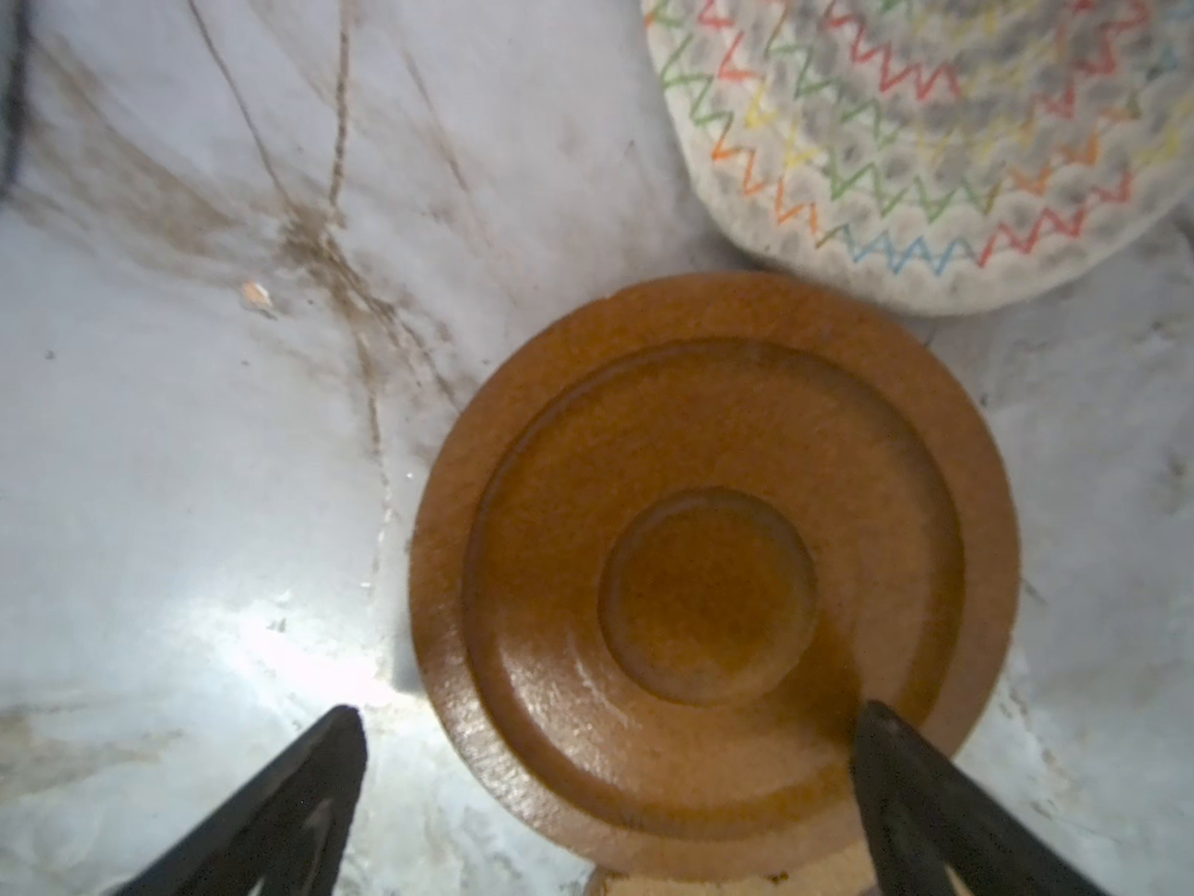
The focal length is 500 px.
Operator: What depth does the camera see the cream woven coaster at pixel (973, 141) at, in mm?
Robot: Around 83mm.
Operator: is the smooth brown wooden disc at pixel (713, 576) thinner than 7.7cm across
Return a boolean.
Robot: false
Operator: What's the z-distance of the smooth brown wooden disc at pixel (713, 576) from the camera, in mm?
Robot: About 95mm.
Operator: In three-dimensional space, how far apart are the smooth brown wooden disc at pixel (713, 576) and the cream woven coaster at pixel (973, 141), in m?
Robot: They're about 0.082m apart.
